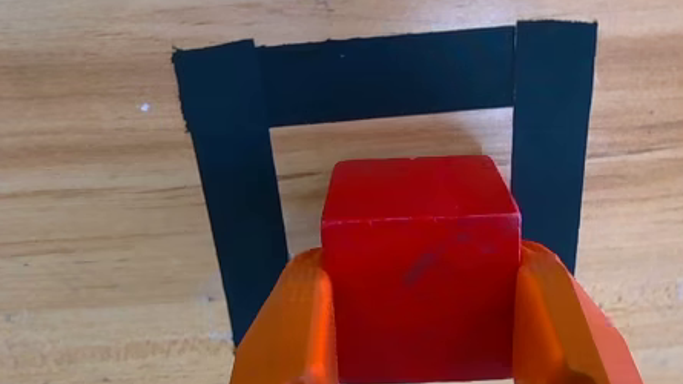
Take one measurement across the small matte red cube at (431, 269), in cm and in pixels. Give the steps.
Actual size ≈ 3.9 cm
Opposite edges: (328, 273), (518, 266)
Size in the image = sqrt((518 - 328)^2 + (273 - 266)^2) = 190 px
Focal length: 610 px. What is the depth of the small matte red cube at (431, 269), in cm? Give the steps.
Distance from the camera = focal length * actual size / size in the image = 610 * 3.9 / 190 = 12.5 cm
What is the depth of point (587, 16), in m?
0.145
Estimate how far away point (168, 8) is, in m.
0.140
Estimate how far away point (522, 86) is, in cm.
15.2
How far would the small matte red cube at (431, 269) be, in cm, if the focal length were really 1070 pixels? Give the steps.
Distance from the camera = focal length * actual size / size in the image = 1070 * 3.9 / 190 = 22.0 cm
